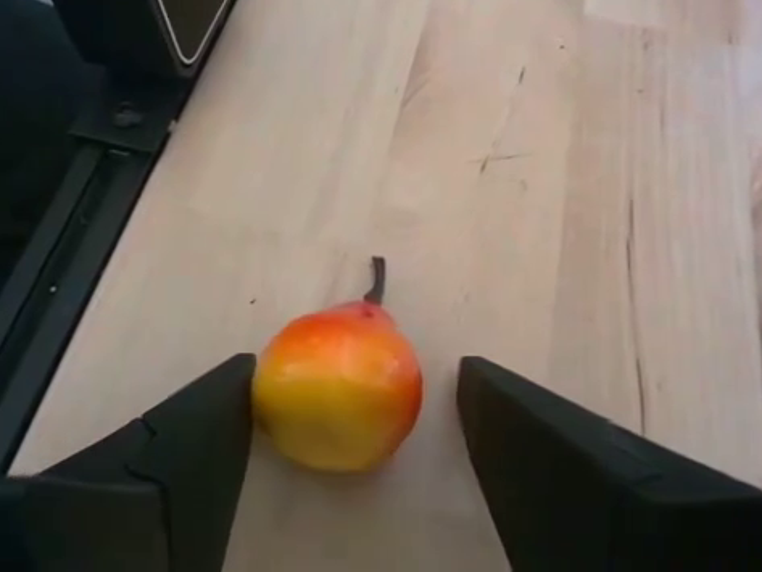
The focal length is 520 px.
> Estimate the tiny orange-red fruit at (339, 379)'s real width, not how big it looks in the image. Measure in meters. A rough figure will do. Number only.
0.03
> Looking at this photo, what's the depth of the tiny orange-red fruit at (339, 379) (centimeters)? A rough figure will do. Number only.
9
